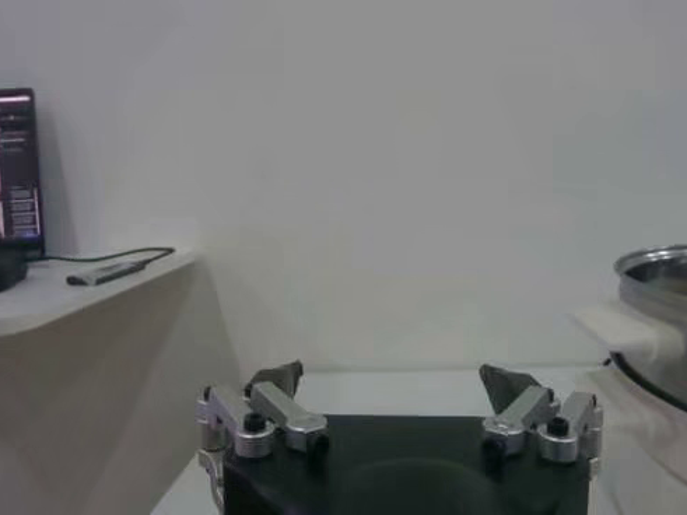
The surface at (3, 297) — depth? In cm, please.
48.3 centimetres
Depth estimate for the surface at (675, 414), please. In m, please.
0.278 metres
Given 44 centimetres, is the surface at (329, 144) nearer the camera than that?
no
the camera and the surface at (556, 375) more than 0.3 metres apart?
yes
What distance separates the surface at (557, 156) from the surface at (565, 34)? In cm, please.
16.4 centimetres
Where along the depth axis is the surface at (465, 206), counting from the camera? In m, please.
0.663 metres
